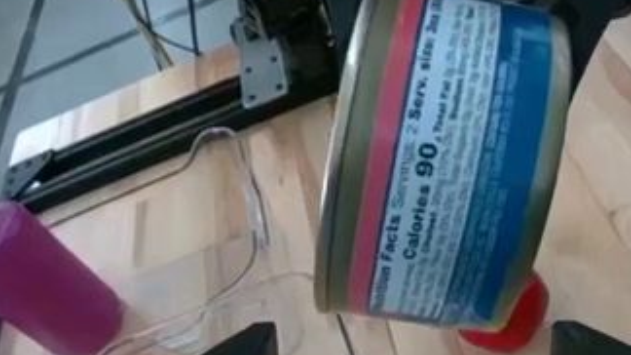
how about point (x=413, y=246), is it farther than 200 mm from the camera no
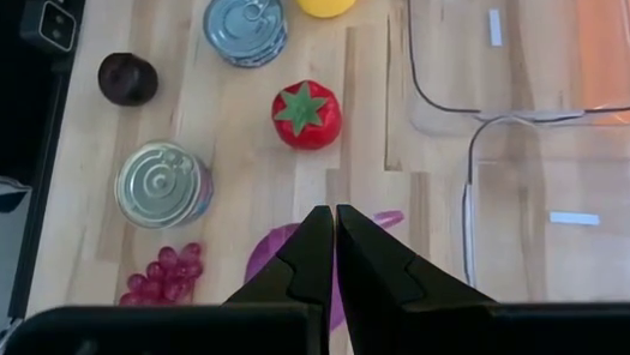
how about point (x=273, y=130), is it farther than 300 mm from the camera yes
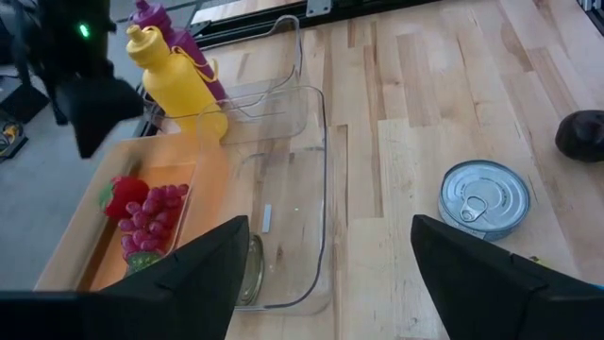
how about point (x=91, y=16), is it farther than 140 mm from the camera yes
